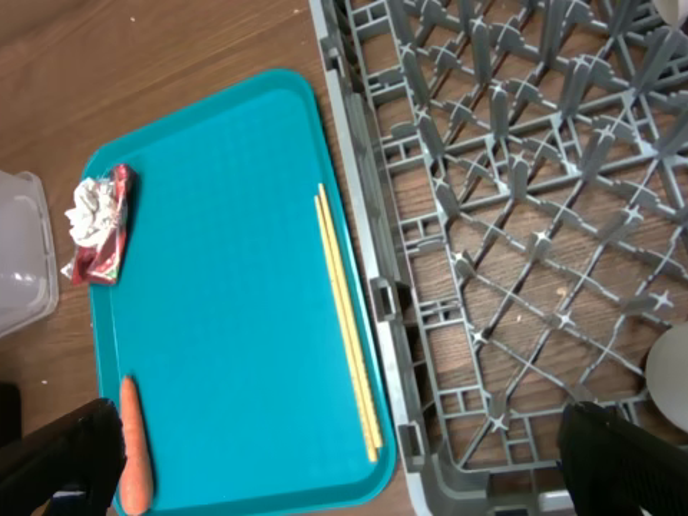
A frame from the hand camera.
Prompt: Tell me how the hand must move, in its own frame, to be at the carrot.
Response: 0.198 meters to the left, 0.313 meters down and 0.238 meters forward from the fingertips.

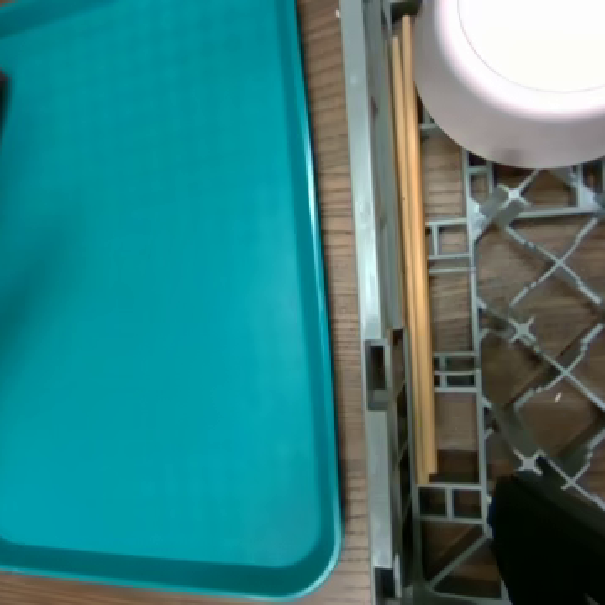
Prompt: Tell me how the hand must move, in its own frame, to be at the chopstick at pixel (405, 111).
Response: 0.087 meters to the right, 0.043 meters up and 0.225 meters forward from the fingertips.

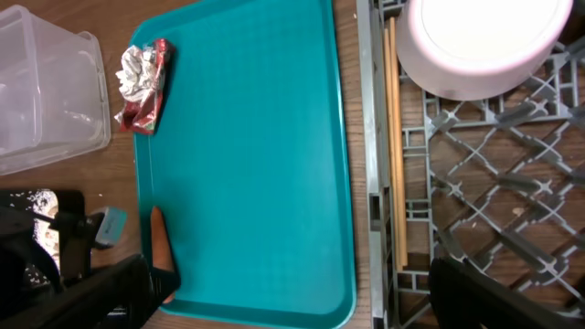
Prompt: Tell me how the hand must move, in its own frame, to be at the chopstick at pixel (390, 58).
Response: 0.096 meters to the right, 0.044 meters up and 0.231 meters forward from the fingertips.

